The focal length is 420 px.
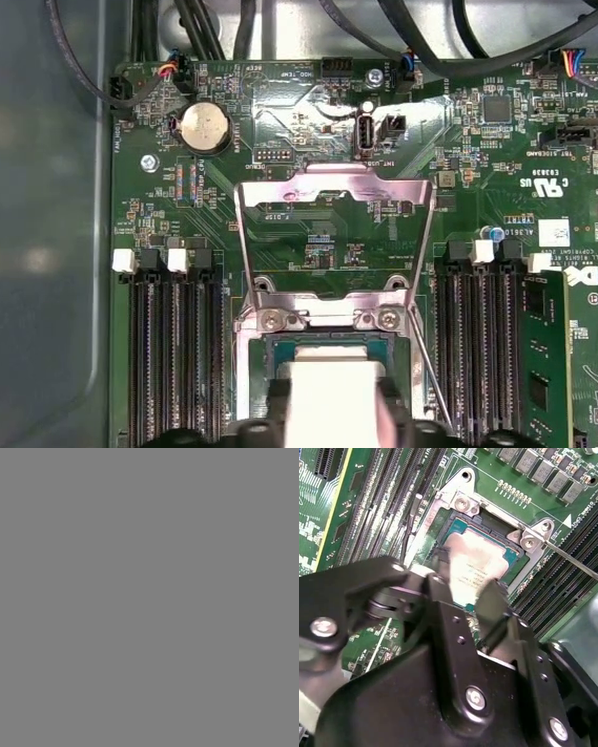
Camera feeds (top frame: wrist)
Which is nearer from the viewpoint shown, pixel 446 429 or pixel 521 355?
pixel 446 429

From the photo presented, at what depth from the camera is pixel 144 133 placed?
17.6cm

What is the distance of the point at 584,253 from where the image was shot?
0.169 m

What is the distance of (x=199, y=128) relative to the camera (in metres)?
0.170

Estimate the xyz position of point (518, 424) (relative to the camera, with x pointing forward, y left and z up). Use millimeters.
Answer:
(161, -87, -79)

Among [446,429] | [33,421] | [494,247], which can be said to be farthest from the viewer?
[494,247]

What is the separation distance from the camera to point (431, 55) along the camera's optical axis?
0.491ft

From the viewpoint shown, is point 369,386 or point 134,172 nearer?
point 369,386

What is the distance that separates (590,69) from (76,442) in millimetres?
253

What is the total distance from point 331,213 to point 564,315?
0.091 meters

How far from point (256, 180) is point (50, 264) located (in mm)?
80

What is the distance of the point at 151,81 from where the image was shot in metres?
0.159

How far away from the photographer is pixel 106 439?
170 mm

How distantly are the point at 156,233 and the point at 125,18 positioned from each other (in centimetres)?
10.1

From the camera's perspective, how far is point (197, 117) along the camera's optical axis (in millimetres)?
170

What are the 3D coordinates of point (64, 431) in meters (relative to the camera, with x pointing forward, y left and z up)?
(0.145, 0.081, -0.072)

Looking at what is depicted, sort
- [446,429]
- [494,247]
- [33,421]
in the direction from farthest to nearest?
1. [494,247]
2. [33,421]
3. [446,429]

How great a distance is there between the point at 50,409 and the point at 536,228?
0.193 meters

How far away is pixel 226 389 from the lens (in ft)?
0.553

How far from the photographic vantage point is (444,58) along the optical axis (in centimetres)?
17.7

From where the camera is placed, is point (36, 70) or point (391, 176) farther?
point (391, 176)

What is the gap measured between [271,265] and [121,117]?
0.088m

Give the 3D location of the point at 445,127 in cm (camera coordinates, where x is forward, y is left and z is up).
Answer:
(17.4, -6.2, 4.1)
